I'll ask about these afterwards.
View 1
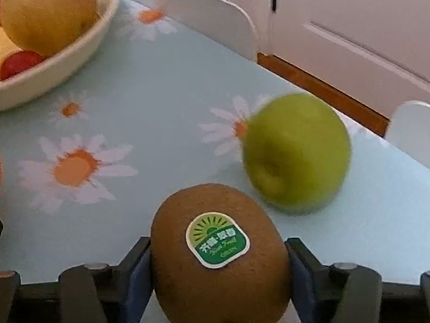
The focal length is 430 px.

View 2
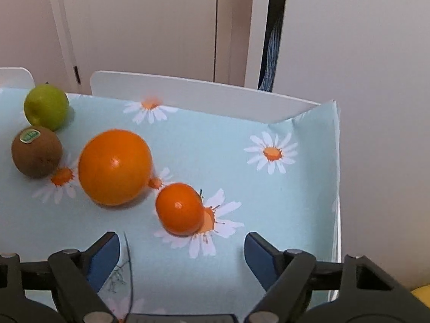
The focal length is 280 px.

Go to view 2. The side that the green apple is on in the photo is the left.
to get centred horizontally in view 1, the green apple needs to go left.
